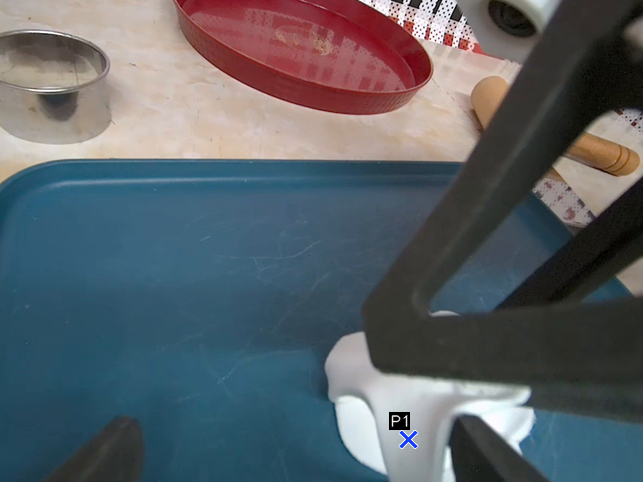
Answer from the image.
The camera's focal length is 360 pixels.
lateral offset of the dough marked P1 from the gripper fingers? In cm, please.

right 3.4 cm

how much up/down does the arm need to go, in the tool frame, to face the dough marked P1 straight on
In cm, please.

down 1.2 cm

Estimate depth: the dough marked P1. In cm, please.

about 10.7 cm

